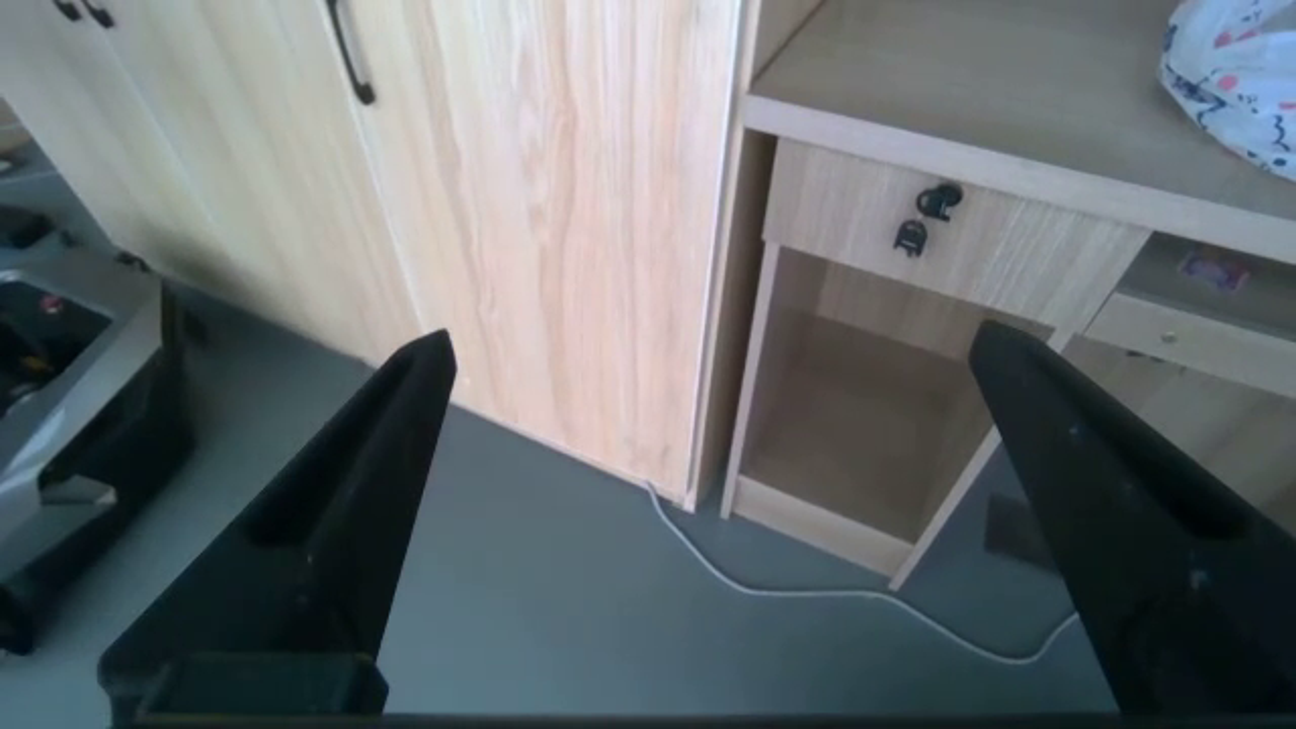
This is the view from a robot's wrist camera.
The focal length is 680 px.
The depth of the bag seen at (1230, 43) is 484mm.
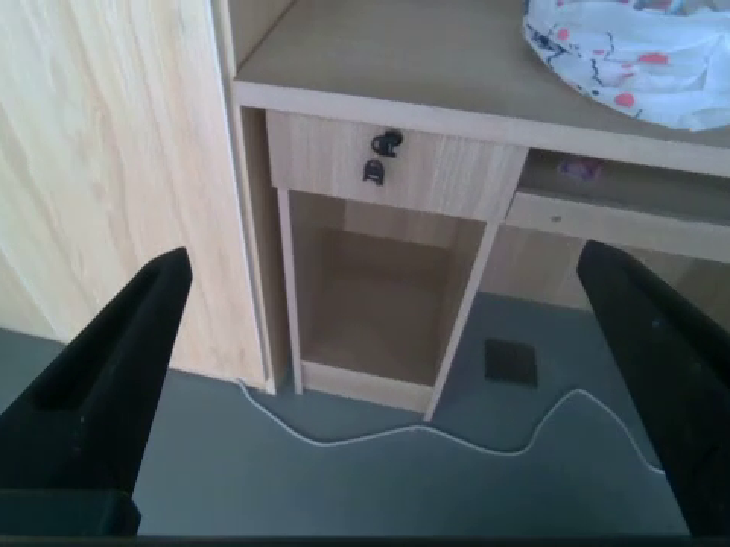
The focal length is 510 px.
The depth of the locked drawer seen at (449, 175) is 572mm.
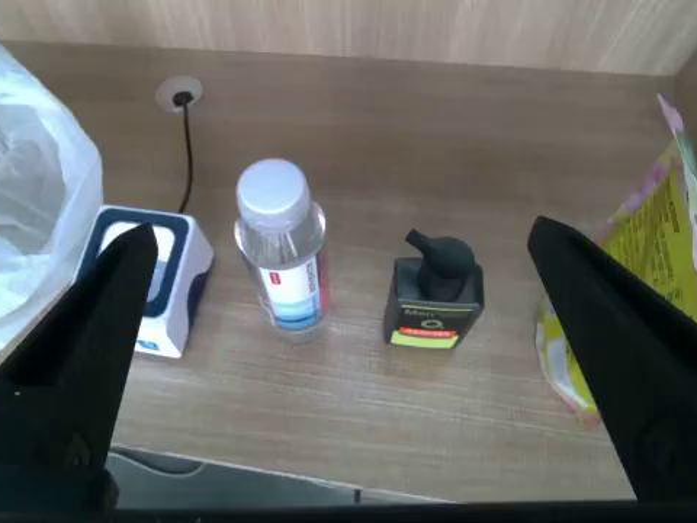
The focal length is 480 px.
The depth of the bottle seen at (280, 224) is 267mm.
